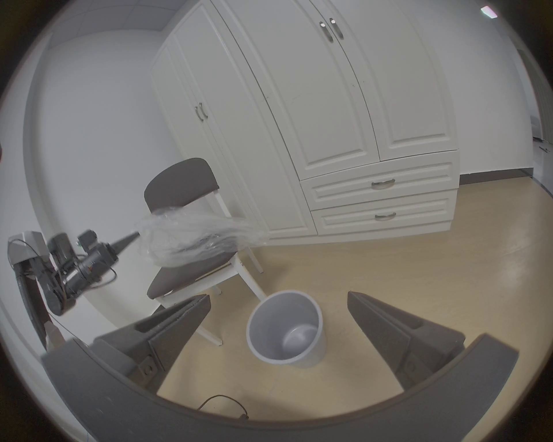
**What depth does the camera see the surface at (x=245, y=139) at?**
around 28.9 inches

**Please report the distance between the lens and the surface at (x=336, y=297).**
around 23.6 inches

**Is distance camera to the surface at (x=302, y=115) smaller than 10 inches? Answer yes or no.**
no

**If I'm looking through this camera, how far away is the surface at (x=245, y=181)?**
around 35.4 inches

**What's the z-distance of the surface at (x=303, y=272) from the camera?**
around 32.2 inches

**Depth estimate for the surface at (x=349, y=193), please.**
around 26.8 inches

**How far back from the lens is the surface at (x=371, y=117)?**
around 18.2 inches

